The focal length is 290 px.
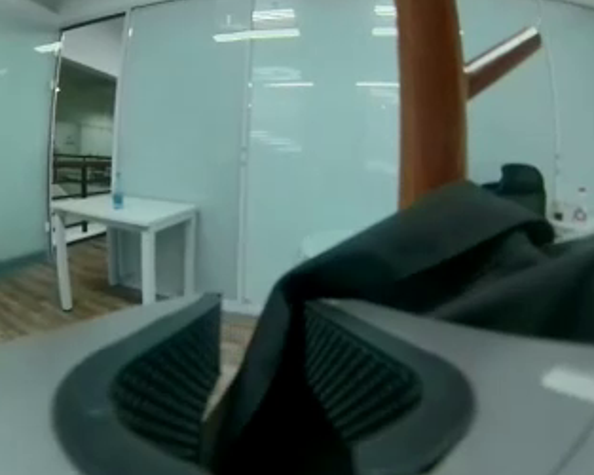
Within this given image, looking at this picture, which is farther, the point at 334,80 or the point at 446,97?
the point at 334,80

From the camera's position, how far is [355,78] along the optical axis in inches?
66.14

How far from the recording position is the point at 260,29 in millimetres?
1628

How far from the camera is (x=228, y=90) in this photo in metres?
1.77

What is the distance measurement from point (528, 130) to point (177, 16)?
8.914ft

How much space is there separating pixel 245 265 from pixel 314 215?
2.027 ft

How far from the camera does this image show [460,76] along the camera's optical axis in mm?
122

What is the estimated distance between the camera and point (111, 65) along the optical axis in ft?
6.45

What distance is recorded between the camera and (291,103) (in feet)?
5.78

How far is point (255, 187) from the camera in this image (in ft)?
6.37

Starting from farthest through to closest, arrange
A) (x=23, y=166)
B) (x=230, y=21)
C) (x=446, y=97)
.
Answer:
(x=23, y=166), (x=230, y=21), (x=446, y=97)

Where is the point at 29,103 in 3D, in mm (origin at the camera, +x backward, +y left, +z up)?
(-1717, 2383, 1063)

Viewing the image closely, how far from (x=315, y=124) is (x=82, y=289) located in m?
2.31

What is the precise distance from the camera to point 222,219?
6.665ft

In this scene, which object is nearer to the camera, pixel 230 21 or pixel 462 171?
pixel 462 171

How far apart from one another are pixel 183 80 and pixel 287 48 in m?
0.81

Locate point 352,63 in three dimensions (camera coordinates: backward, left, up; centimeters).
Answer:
(-165.3, -39.2, 112.1)

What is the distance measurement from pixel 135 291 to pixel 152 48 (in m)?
2.03

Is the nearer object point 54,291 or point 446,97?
point 446,97

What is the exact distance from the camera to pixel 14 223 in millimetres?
1934

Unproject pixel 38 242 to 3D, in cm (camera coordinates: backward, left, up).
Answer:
(-226.4, 254.8, -18.9)

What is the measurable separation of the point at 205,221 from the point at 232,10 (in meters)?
1.59

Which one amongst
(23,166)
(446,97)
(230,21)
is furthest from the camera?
(23,166)
